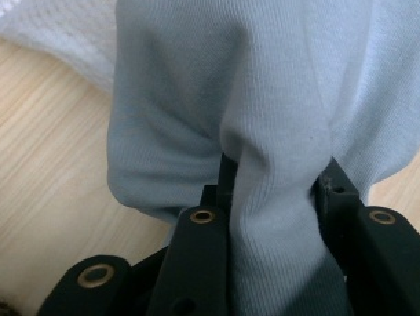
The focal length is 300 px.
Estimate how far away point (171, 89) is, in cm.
9.7
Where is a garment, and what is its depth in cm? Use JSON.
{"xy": [273, 68], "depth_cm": 7.2}
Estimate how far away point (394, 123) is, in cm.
10.6
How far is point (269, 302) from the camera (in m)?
0.065
